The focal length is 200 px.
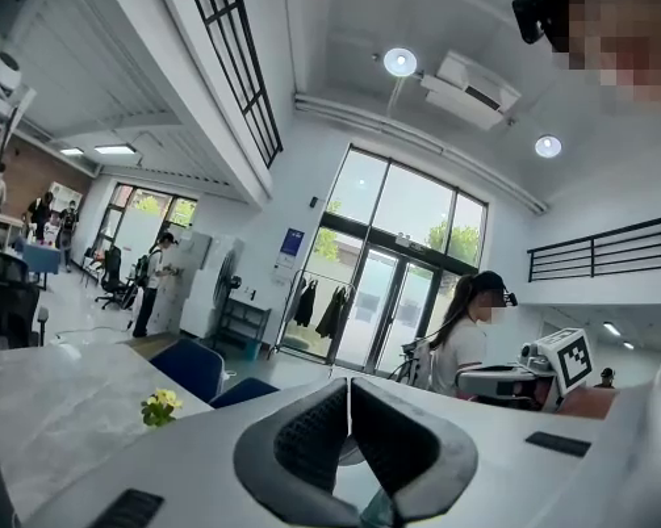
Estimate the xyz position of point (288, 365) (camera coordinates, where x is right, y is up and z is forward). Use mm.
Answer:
(-741, -1723, 3104)

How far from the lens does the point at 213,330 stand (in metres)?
3.23

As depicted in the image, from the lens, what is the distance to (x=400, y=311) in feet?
12.89

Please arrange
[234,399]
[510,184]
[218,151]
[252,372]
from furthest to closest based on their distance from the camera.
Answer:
[510,184]
[252,372]
[218,151]
[234,399]

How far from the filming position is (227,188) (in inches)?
152.87

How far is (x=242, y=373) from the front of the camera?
2333 millimetres

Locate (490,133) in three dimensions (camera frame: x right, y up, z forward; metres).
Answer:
(3.834, 3.351, 3.579)

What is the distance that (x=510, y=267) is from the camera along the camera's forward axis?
381.8 centimetres

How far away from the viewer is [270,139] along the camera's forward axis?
3.62 m

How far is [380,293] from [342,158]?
306.5 centimetres

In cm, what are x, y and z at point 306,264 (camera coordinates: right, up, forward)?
(-47.6, -1.0, 399.0)

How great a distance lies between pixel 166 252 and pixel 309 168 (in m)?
3.33

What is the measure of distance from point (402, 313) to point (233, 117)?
4.32 meters

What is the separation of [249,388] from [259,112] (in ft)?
12.72

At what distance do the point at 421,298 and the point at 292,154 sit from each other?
13.916ft

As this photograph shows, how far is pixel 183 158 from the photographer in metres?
3.07

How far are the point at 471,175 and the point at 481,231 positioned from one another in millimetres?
1485

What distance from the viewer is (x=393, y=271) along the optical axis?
13.366 ft

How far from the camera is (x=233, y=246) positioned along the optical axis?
3.46 metres

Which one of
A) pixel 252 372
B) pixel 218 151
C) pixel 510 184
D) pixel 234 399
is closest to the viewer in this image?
pixel 234 399

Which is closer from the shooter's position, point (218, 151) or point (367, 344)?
point (218, 151)
